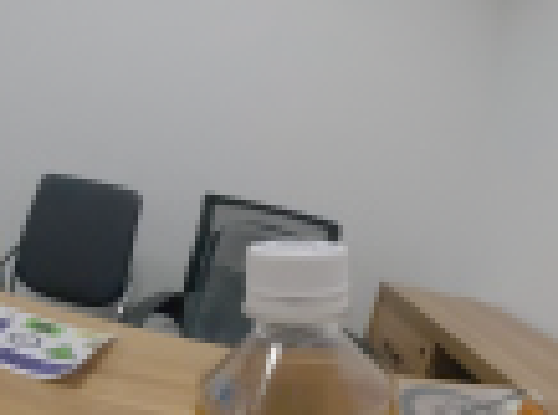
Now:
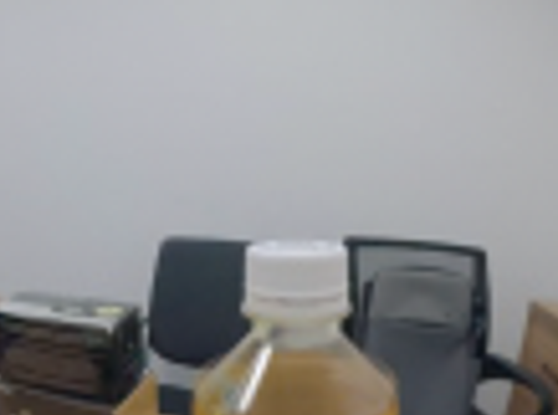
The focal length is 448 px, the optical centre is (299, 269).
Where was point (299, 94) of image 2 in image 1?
[195, 58]
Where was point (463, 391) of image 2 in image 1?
hidden
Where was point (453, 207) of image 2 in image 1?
[322, 185]
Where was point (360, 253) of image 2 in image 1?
[217, 209]
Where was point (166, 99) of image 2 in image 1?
[75, 45]
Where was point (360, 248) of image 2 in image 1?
[217, 204]
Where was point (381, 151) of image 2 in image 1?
[261, 122]
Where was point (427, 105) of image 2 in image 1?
[315, 86]
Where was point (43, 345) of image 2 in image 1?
out of view
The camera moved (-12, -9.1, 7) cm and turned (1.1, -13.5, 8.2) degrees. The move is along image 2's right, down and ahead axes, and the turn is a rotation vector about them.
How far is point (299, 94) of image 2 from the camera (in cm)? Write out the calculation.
Match in image 1: (195, 58)
Lens distortion: too large to triangulate
Depth by eye: about 140.3 cm
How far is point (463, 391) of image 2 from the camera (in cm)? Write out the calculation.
Match in image 1: hidden, so can't triangulate
Depth by eye: about 100.0 cm
